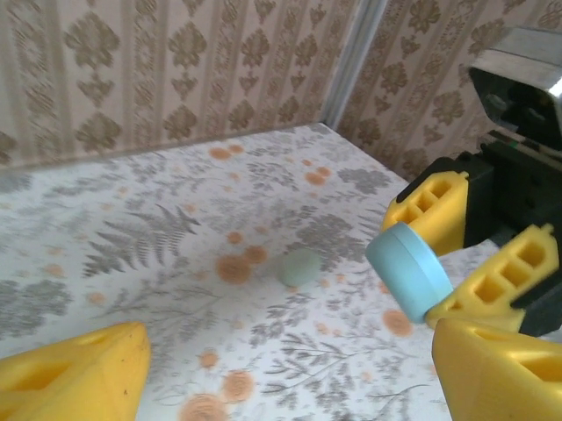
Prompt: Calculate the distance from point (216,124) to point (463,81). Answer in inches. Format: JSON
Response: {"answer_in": 19.5}

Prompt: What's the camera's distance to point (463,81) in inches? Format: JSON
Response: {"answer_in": 26.4}

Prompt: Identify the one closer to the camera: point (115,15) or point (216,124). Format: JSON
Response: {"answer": "point (115,15)"}

